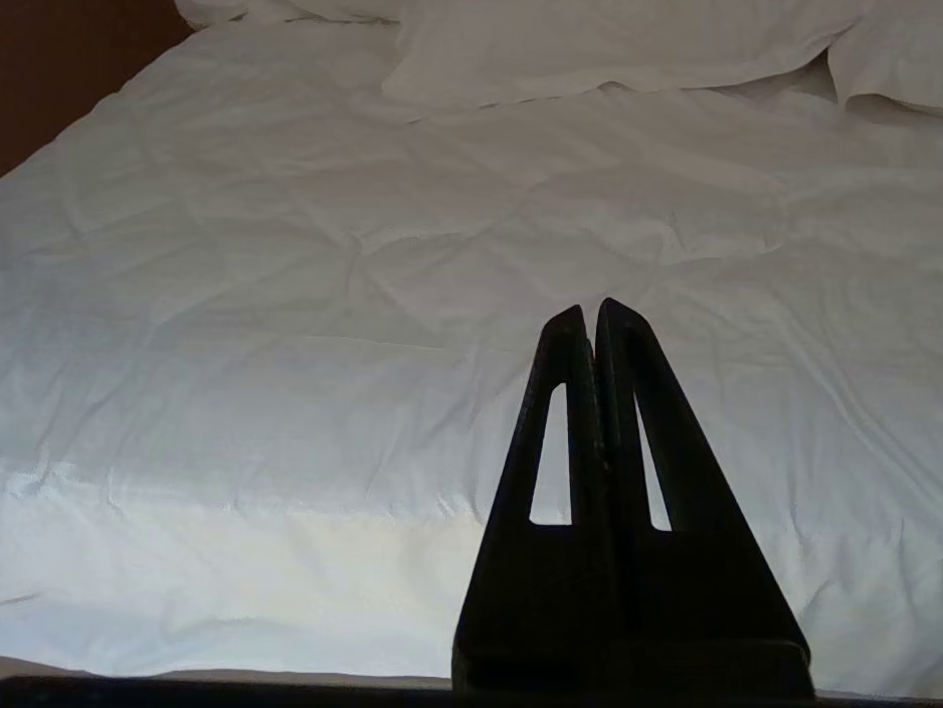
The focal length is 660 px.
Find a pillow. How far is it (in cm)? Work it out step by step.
Location: (504, 42)
Edges: (399, 45), (827, 45)
Apparent span = 827 − 399 = 428 px
Physical span ≈ 59.2 cm
Depth = focal length × physical span / apparent span = 660 × 59.2 / 428 = 91.3 cm
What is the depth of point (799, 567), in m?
0.478
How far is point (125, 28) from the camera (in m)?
1.970
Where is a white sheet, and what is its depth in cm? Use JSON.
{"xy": [217, 317], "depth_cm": 60.2}
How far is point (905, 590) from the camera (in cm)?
47.4
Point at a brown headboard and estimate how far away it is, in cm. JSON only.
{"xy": [12, 52], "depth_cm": 163.1}
